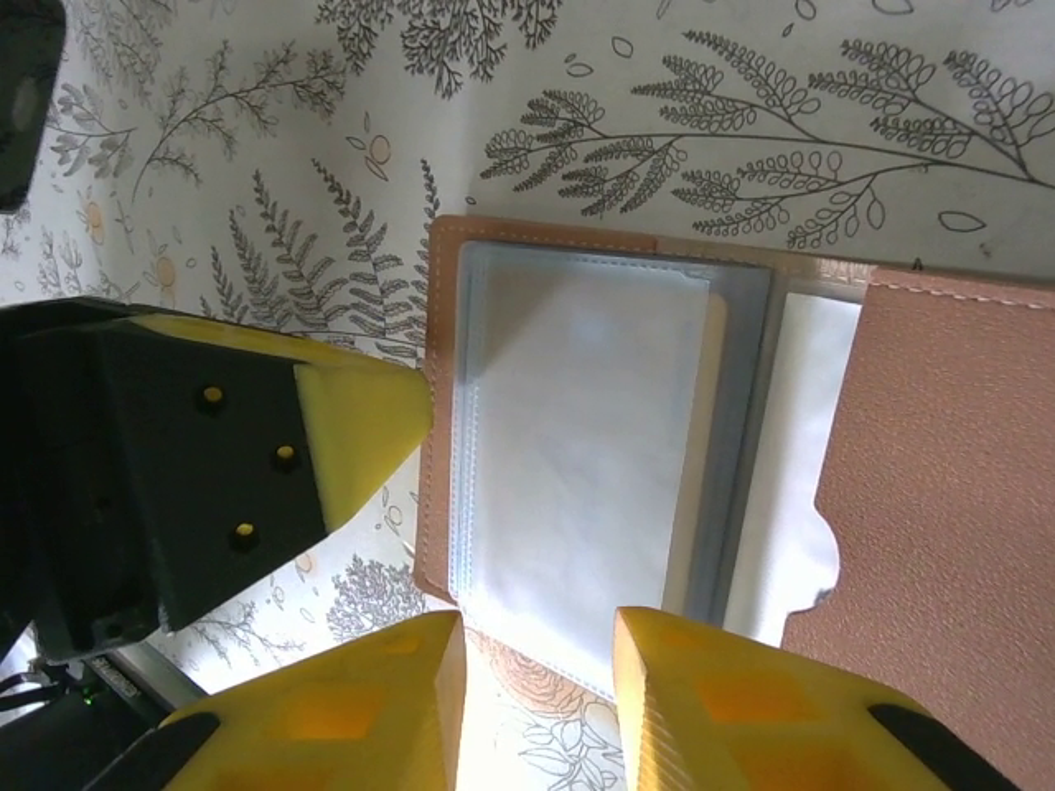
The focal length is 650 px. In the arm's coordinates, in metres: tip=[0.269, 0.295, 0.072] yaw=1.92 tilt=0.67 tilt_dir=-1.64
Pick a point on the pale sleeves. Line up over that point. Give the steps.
Pale sleeves: at (577, 445)
Where the gripper would land: (675, 531)
Offset right in the image ≈ -0.024 m
Offset up in the image ≈ 0.015 m
Image right, in the arm's axes = (cos(yaw), sin(yaw)) = (cos(1.92), sin(1.92)) = (-0.342, 0.940)
Image up, in the arm's axes = (-sin(yaw), cos(yaw)) = (-0.940, -0.342)
Move = offset right × image right + offset up × image up = -0.024 × (-0.342, 0.940) + 0.015 × (-0.940, -0.342) = (-0.006, -0.028) m
Target = tip + move = (0.269, 0.295) + (-0.006, -0.028) = (0.263, 0.267) m
Length of the move = √((-0.006)² + (-0.028)²) = 0.029 m
Lined up before the move (within 0.02 m)? 0.029 ≥ 0.02, so no
